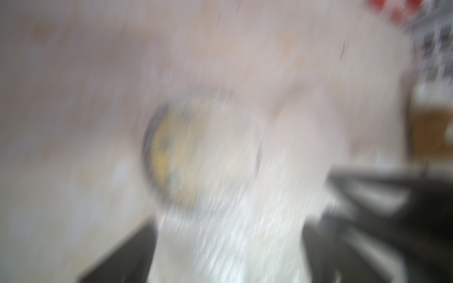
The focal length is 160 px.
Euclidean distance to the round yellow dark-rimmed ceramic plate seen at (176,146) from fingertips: 5 inches
